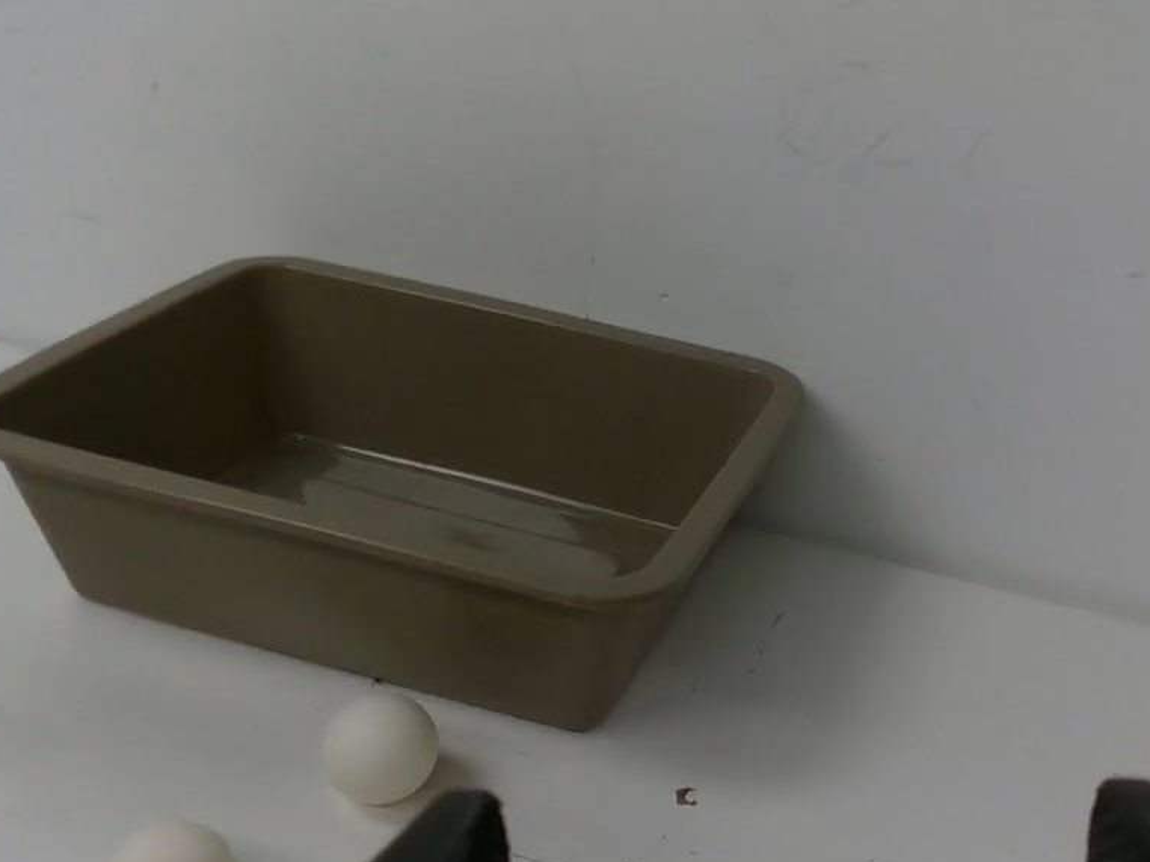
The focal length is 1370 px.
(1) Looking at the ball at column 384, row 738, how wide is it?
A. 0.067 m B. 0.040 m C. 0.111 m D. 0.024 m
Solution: B.
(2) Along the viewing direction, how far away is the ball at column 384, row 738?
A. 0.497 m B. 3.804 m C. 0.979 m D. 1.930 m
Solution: A.
